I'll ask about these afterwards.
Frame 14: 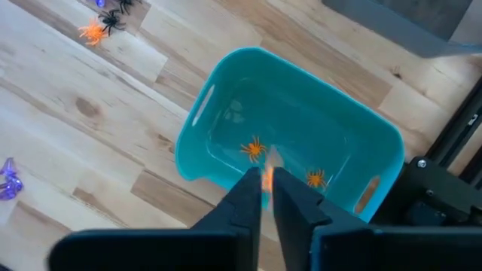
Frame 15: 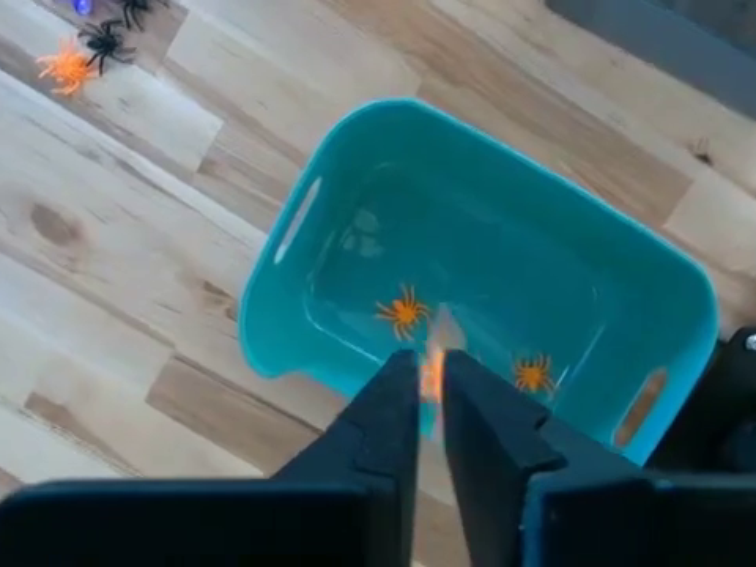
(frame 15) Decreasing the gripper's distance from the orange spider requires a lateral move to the left.
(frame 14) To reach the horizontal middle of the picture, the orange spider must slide right.
